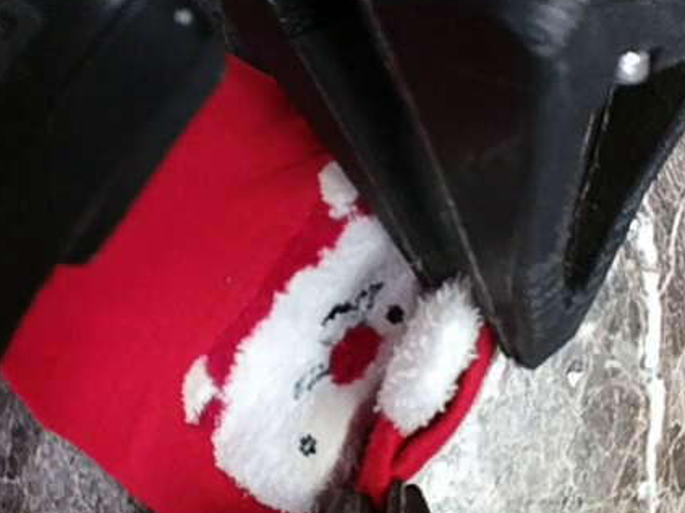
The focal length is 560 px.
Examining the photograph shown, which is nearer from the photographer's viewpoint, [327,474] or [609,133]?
[609,133]

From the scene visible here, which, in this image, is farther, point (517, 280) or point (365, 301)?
point (365, 301)

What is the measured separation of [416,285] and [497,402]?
3.3 cm

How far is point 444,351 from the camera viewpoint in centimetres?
9.0

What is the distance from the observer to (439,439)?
0.10m

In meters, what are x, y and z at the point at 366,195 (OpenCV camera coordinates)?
(0.004, -0.010, 0.088)

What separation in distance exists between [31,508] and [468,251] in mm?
99

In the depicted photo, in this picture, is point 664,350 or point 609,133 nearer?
point 609,133

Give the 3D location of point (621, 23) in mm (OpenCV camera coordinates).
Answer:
(21, -18, 36)

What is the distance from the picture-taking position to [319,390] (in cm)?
10.3

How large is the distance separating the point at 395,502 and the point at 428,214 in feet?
0.15

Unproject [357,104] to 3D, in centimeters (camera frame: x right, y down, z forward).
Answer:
(0.2, -2.1, 7.6)

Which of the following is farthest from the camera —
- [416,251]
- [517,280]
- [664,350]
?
[664,350]

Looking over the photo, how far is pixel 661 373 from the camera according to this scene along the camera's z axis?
12.3 centimetres

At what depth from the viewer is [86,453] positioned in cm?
9.9

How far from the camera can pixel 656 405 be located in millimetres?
122

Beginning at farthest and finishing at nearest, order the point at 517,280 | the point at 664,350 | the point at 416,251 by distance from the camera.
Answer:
the point at 664,350 → the point at 416,251 → the point at 517,280

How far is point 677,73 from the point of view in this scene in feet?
0.21

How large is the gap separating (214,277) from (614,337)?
9.3cm

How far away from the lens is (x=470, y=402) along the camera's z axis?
0.326 ft

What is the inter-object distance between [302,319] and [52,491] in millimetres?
63

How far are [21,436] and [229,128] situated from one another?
0.08m

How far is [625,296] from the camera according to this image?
124 mm
